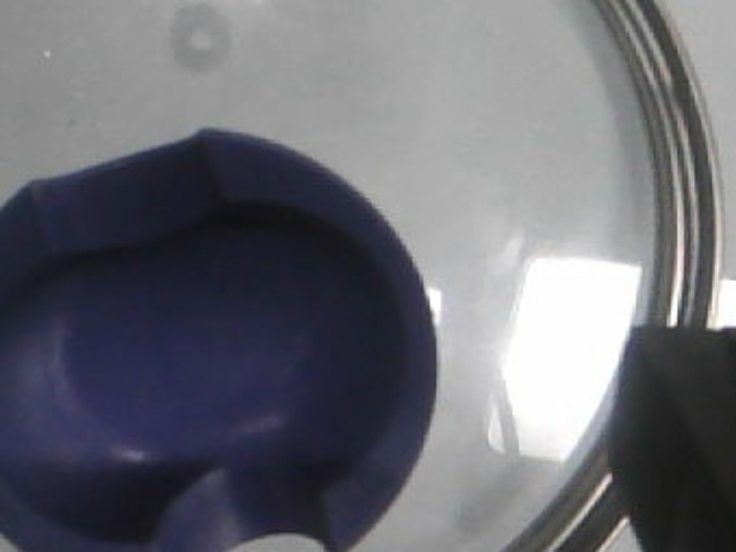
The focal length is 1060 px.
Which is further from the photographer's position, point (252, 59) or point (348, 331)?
point (252, 59)

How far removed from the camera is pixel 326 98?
18.6 centimetres

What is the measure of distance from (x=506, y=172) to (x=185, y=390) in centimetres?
8.1

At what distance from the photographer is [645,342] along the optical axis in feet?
0.342

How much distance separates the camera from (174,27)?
0.590 ft

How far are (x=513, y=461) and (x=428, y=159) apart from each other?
0.197 feet

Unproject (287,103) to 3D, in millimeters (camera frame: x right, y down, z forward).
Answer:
(-14, -30, 186)

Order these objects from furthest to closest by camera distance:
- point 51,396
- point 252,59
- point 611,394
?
1. point 611,394
2. point 252,59
3. point 51,396

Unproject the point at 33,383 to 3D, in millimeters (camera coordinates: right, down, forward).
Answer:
(-42, 13, 134)

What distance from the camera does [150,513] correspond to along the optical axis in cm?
13.8

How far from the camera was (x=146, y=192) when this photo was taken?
0.129 meters

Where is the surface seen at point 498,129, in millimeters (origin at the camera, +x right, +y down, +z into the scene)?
(23, -26, 192)

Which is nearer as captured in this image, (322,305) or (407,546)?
(322,305)

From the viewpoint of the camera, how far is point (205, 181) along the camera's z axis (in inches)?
5.02

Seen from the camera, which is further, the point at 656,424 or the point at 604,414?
the point at 604,414

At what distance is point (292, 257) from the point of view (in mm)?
135

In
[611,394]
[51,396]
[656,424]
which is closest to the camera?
[656,424]

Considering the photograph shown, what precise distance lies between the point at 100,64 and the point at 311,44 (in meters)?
0.037

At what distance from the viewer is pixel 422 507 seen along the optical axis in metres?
0.210

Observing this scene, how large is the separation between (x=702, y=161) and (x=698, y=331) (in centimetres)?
9.7

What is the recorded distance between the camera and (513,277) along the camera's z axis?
19.9cm

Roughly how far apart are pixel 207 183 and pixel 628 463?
0.057 m

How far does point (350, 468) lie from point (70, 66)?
8.8 cm
